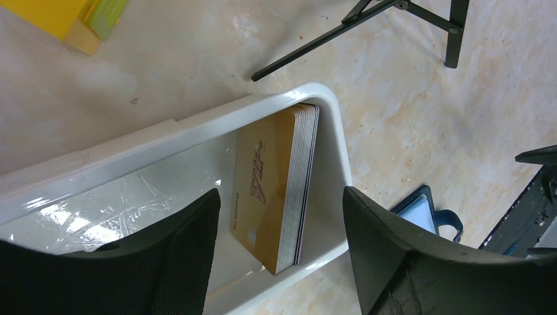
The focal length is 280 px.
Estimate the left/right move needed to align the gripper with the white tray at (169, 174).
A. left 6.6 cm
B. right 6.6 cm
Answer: A.
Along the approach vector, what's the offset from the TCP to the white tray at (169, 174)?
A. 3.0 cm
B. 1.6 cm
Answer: B.
